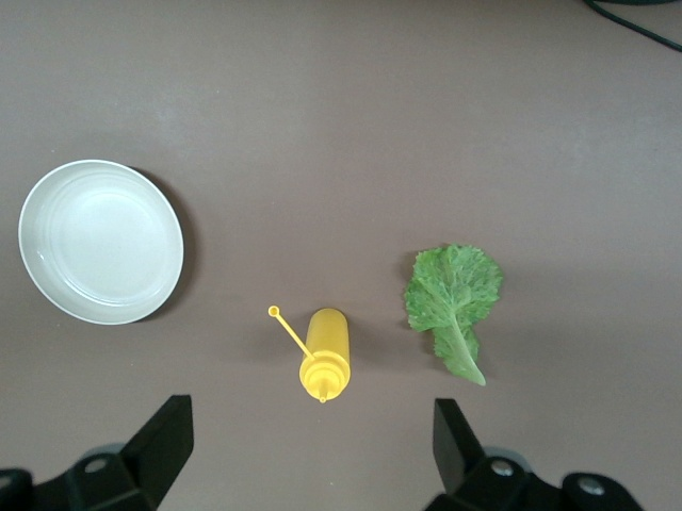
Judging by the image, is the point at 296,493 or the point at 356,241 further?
the point at 296,493

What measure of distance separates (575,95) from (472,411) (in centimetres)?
40.7

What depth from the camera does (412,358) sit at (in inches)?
20.88

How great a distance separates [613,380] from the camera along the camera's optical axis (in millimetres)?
525

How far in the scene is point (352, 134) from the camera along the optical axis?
481 millimetres

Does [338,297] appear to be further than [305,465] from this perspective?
No

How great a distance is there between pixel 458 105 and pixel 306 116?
6.93 inches

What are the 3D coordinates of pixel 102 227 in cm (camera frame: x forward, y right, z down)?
(50.5, -29.7, -3.7)

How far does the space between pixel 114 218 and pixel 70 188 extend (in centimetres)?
6.0

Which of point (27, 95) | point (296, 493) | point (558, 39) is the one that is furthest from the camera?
point (296, 493)

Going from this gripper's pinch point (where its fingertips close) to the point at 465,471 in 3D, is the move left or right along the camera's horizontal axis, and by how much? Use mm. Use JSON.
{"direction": "right", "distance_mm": 44}

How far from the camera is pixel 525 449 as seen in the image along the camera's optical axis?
548mm

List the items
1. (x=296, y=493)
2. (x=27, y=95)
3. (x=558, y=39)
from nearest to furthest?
(x=558, y=39) < (x=27, y=95) < (x=296, y=493)

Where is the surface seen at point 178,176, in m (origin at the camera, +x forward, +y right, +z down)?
(0.497, -0.200, -0.098)

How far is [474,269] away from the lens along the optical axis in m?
0.495

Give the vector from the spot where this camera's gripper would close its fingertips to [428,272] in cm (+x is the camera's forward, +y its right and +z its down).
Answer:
(32.5, 11.2, -4.3)

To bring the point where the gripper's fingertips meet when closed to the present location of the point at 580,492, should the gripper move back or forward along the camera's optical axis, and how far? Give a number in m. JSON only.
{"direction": "back", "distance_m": 0.070}

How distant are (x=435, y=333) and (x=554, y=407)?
0.633 ft

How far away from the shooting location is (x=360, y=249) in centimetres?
50.6

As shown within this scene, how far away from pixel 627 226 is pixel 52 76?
704mm

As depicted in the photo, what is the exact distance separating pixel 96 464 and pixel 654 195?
586 mm

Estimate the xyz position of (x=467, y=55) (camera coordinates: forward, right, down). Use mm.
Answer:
(462, 139, -228)

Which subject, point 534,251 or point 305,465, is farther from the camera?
point 305,465

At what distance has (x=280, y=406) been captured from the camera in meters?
0.549

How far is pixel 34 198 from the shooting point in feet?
1.594

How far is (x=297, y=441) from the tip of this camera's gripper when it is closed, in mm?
440

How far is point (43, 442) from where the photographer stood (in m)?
0.570
